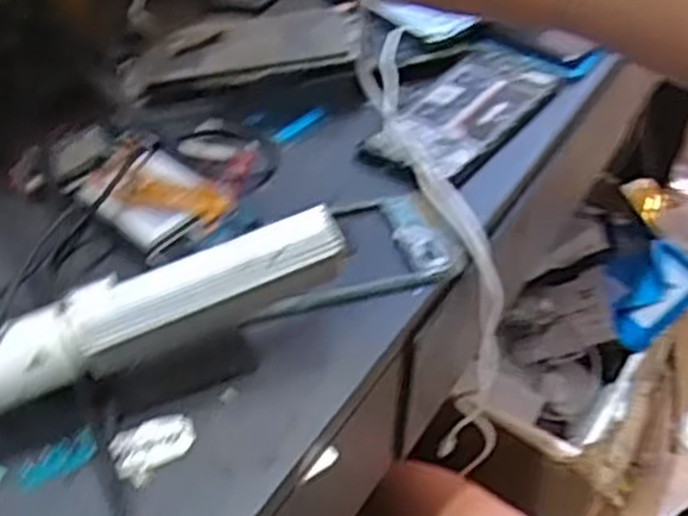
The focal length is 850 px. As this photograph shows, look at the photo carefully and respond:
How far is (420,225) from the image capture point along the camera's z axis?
525 mm

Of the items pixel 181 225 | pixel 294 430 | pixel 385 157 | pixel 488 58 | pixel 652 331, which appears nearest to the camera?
pixel 294 430

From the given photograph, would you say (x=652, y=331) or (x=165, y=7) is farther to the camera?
(x=652, y=331)

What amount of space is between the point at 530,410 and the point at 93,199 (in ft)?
2.451

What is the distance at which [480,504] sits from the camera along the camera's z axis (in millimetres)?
690

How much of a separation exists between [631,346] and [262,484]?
80.5cm

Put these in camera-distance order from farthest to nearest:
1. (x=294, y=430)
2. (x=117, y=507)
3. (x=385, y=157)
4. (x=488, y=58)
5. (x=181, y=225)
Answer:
(x=488, y=58), (x=385, y=157), (x=181, y=225), (x=294, y=430), (x=117, y=507)

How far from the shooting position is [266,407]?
441 millimetres

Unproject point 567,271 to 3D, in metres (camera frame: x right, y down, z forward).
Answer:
(0.295, 0.018, 1.171)

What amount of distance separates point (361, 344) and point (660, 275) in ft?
2.526

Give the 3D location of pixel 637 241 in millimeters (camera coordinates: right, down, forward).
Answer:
(388, -22, 1181)

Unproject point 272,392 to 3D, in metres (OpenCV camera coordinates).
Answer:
(-0.038, 0.071, 0.446)

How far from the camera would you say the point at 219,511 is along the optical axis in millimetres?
395

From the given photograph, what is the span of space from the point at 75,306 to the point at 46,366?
3.2 centimetres

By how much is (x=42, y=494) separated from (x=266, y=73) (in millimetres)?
325

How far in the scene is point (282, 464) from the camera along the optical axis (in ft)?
1.373

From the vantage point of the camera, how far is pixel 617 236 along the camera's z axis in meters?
1.177

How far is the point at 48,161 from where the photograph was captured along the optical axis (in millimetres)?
549

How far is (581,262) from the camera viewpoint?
1.172 meters

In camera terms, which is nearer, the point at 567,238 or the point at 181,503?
the point at 181,503

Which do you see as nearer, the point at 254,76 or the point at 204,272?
the point at 204,272

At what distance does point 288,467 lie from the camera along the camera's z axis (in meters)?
0.418

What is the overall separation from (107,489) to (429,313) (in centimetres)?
20.8
